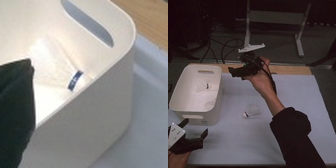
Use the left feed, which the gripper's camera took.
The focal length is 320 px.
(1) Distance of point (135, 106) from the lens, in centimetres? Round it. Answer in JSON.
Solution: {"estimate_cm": 38}
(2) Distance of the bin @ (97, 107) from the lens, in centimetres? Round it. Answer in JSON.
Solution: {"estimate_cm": 26}
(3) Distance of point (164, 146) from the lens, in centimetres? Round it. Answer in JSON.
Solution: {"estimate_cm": 35}
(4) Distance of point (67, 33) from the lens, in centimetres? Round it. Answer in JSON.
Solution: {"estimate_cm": 37}
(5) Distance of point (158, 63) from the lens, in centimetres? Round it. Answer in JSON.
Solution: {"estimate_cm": 41}
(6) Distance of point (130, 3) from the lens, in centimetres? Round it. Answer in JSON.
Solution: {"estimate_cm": 52}
